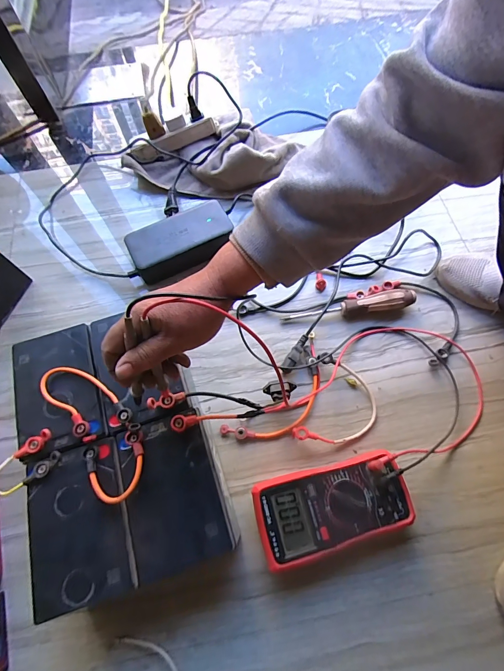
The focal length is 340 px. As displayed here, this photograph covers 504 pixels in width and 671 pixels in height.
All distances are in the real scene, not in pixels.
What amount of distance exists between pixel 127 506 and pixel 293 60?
0.983 m

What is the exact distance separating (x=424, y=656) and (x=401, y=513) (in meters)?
0.144

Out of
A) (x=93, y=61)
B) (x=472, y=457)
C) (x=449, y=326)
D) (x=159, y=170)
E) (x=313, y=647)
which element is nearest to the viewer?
(x=313, y=647)

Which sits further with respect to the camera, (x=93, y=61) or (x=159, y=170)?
(x=93, y=61)

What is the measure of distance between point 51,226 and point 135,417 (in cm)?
43.4

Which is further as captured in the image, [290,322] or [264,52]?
[264,52]

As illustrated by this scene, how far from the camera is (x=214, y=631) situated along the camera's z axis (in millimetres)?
398

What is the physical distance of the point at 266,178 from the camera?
625mm

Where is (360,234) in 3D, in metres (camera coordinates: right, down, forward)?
(0.094, -0.088, 0.288)

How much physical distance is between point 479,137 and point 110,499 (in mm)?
436

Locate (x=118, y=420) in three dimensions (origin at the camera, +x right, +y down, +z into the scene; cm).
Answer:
(-15.0, 9.5, 38.9)

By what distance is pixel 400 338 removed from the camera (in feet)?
1.694

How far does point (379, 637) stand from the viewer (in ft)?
1.270

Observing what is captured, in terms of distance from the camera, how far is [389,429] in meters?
0.469

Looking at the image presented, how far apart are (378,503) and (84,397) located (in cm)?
36.7

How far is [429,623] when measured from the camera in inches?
15.24

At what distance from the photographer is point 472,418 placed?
470 millimetres

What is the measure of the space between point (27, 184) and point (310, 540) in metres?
0.769

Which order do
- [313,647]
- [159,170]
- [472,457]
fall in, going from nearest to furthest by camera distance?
1. [313,647]
2. [472,457]
3. [159,170]

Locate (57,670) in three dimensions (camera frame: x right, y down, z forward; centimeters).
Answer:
(-21.4, 36.8, 39.1)

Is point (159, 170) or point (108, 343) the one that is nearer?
point (108, 343)

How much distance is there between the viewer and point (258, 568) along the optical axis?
0.419m

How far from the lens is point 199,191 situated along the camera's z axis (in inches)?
24.89
